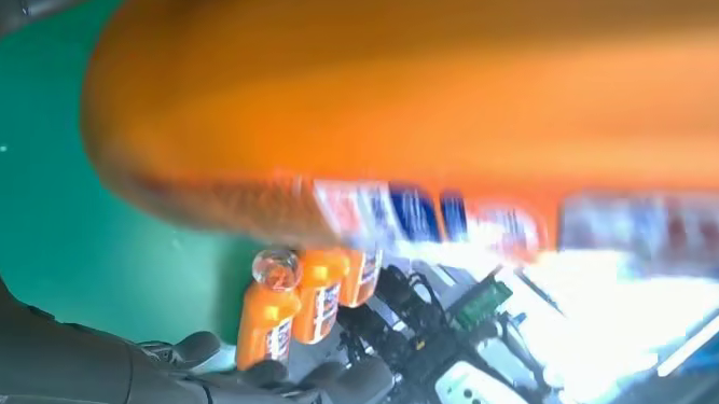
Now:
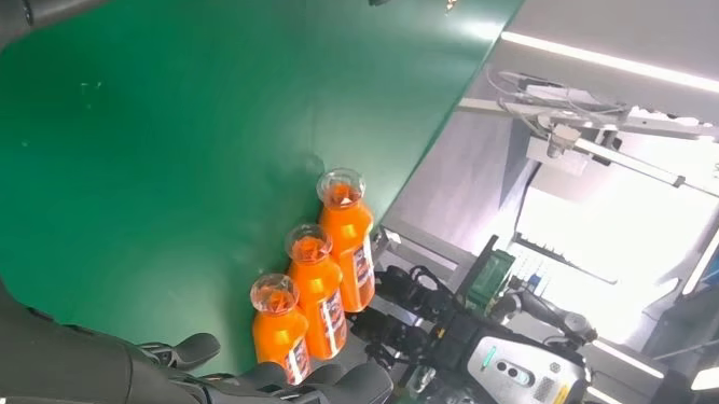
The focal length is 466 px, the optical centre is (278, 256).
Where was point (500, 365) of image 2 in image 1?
[467, 392]
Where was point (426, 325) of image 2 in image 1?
[407, 332]
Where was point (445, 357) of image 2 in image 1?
[417, 369]
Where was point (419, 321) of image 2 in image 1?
[401, 325]
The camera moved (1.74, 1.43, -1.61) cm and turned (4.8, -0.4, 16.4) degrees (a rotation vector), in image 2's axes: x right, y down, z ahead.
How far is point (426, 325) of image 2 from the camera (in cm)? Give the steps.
Same point in image 1: (407, 332)
Lens distortion: small
With the camera's turn undone = (407, 332) rotated by (-4.8, 0.4, -16.4) degrees = (434, 331)
Parallax in x = 434 - 426 = 8 px, too small to triangulate
Depth by eye ≈ 107.2 cm
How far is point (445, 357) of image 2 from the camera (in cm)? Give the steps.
Same point in image 1: (417, 369)
Lens distortion: small
With the camera's turn undone = (417, 369) rotated by (-4.8, 0.4, -16.4) degrees = (456, 365)
Parallax in x = 456 - 445 = 11 px
Pixels from centre = 456 - 278 = 178 px
Depth = (focal length · move right - pixels from centre · move ahead) / parallax = (466 · 1.74 - 178 · (-1.61)) / 11 = (810.84 - (-286.58)) / 11 = 1097.42 / 11 = 99.8 cm
